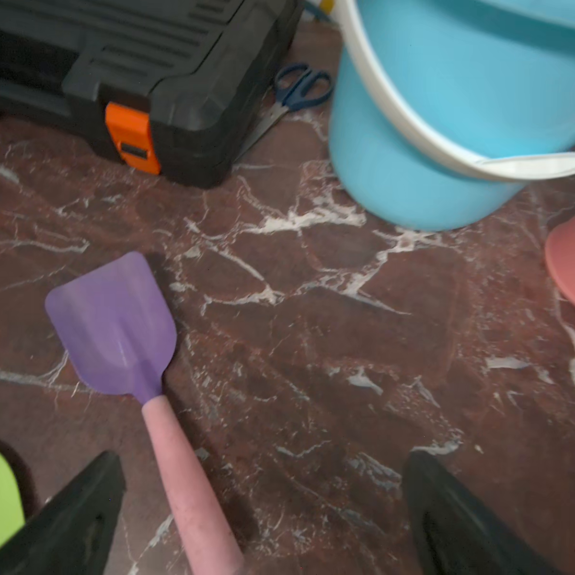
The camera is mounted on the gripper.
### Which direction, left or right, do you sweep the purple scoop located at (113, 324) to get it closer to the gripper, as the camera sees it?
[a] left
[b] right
[b]

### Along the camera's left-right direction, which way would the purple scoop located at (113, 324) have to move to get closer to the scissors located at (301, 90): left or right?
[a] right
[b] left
[a]

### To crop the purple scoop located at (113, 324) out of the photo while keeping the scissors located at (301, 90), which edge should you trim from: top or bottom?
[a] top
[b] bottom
[b]

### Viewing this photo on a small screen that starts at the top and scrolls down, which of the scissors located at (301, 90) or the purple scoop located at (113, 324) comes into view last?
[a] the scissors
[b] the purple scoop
[b]

